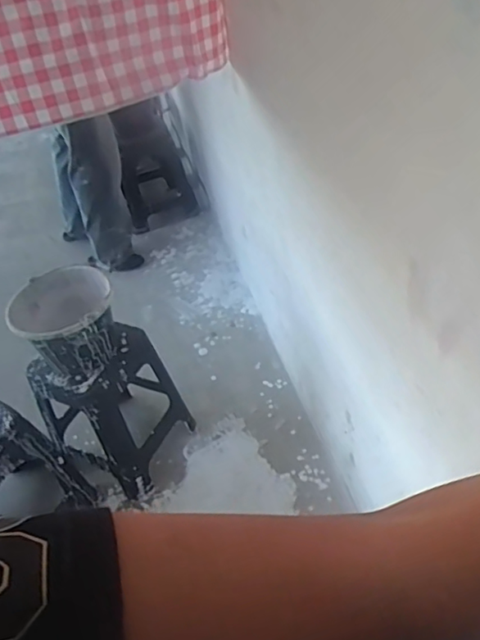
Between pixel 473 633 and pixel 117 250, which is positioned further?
pixel 117 250

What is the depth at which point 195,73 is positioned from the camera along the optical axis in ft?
4.980

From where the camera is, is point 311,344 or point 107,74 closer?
point 107,74

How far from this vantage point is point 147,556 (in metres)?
0.244

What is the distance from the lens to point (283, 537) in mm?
244

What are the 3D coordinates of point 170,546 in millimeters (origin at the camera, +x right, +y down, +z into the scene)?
(-30, 97, 245)

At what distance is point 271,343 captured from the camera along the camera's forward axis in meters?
2.109

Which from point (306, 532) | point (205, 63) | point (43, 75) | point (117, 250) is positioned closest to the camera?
point (306, 532)

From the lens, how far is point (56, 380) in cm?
156.2

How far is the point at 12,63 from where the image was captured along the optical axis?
1.259m

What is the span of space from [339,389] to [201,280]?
801 mm

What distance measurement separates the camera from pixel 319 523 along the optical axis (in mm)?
243

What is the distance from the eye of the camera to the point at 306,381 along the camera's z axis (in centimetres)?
210.0

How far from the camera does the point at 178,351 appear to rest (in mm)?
2226

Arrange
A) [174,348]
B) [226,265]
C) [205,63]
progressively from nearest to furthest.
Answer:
[205,63] < [174,348] < [226,265]

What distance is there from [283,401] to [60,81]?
1.214 meters

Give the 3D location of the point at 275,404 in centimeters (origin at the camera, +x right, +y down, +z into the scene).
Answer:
(12.5, 29.7, 201.1)

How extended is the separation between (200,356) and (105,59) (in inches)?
43.67

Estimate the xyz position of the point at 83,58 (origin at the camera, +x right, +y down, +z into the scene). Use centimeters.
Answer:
(-35.6, -59.3, 130.3)

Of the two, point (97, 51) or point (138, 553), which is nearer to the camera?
point (138, 553)

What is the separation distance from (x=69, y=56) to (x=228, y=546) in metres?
1.306

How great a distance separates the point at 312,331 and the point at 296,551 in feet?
6.224

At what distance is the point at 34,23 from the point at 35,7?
0.037 m
